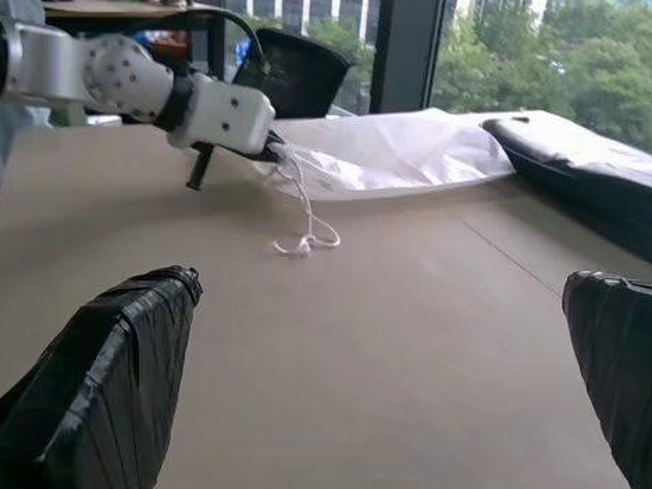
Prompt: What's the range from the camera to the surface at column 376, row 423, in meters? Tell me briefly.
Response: The z-distance from the camera to the surface at column 376, row 423 is 0.278 m.

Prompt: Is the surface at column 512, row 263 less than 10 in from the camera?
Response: no

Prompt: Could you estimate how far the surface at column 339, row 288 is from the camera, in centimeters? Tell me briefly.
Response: The distance from the camera to the surface at column 339, row 288 is 38.9 cm.

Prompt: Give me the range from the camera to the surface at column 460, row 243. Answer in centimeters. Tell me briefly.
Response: From the lens, the surface at column 460, row 243 is about 46.4 cm away.

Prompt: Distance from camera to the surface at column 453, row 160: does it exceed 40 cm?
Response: yes

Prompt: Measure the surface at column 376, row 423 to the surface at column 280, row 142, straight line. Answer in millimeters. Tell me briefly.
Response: Straight-line distance, the surface at column 376, row 423 to the surface at column 280, row 142: 298 mm.

